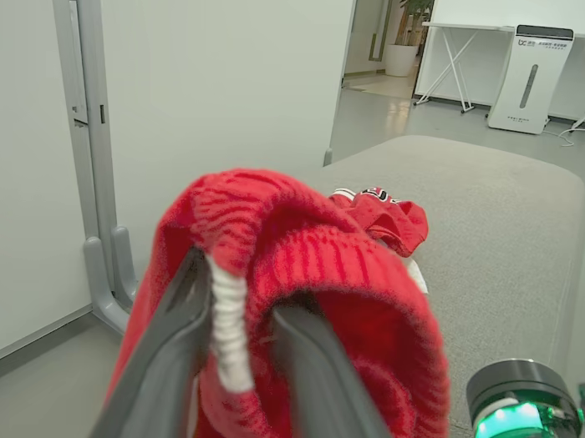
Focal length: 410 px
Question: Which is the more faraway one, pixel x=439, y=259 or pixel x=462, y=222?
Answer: Pixel x=462, y=222 is the more distant one.

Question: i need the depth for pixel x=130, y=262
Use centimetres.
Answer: The camera is 88.3 centimeters from pixel x=130, y=262.

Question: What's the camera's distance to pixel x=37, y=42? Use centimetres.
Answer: About 59.4 centimeters from the camera.

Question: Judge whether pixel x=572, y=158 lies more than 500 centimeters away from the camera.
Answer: no

